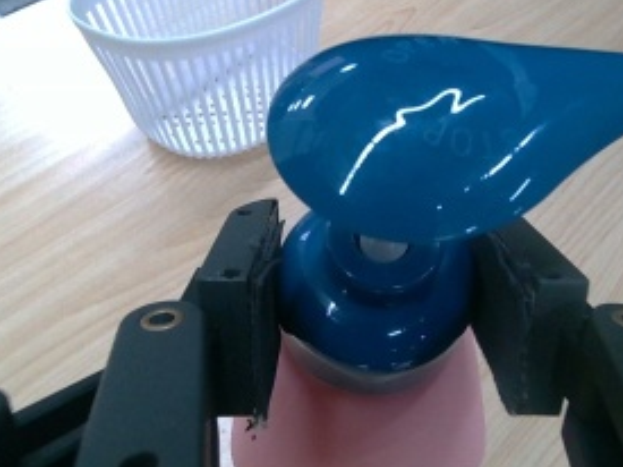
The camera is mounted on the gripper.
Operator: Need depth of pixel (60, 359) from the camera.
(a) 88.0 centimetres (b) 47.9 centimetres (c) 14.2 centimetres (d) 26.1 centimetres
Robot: d
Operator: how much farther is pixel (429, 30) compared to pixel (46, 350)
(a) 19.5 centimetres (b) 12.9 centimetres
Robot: b
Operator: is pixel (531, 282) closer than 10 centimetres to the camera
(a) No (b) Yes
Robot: b
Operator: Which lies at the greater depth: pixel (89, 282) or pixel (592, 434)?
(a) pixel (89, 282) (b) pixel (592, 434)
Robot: a
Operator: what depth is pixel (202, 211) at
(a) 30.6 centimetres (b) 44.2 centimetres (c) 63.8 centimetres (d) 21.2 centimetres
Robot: a
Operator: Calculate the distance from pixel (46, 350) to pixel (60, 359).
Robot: 1.0 centimetres
